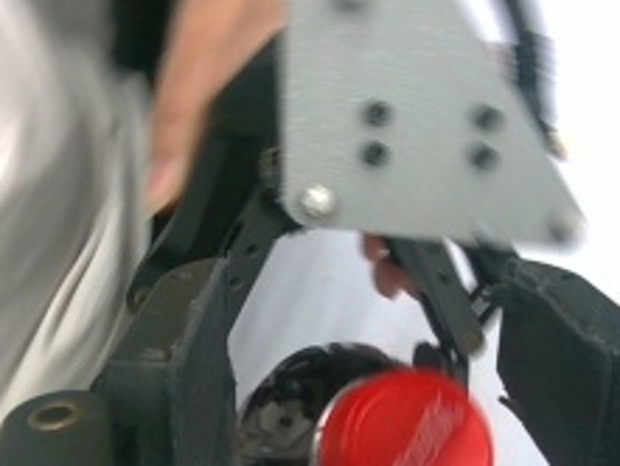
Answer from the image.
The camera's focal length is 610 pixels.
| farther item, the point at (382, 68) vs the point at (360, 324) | the point at (360, 324) |
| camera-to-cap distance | 11.9 cm |
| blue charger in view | no |
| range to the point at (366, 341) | 31.7 cm |
